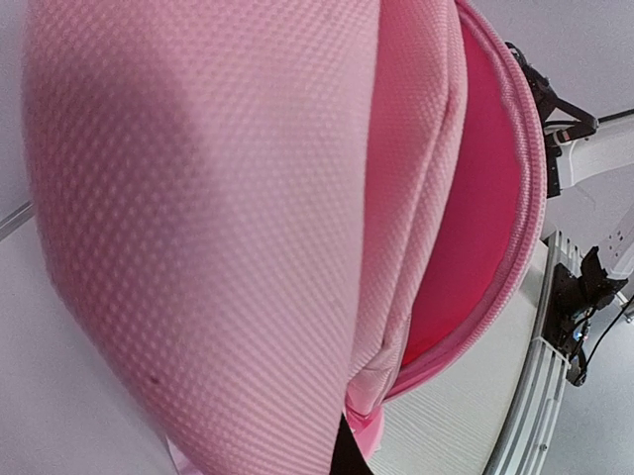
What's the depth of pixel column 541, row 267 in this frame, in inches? Approximately 22.5 in
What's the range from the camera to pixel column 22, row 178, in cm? Approximately 36.9 cm
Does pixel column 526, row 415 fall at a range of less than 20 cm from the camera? No
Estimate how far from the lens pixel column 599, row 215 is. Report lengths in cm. Approximately 52.9 cm
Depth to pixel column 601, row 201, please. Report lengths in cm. Approximately 51.3 cm
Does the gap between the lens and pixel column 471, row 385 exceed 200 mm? Yes
